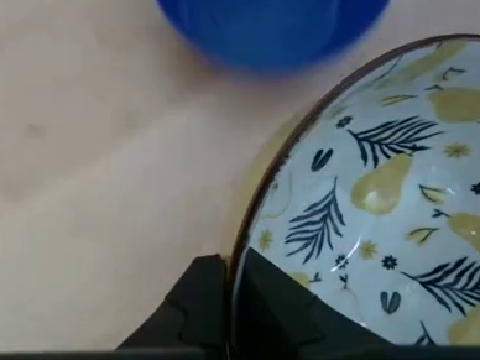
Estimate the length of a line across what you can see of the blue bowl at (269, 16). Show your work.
True size ≈ 10.9 cm
Opposite edges: (170, 19), (375, 19)
Size in the image = 375 − 170 = 205 px
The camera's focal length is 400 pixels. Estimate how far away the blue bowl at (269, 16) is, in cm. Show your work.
Distance = focal length × true size / size in the image = 400 × 10.9 / 205 = 21.3 cm
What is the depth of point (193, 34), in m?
0.234
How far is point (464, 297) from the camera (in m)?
0.139
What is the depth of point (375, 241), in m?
0.142
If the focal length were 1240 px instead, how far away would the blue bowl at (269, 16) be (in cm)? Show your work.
Distance = focal length × true size / size in the image = 1240 × 10.9 / 205 = 65.9 cm
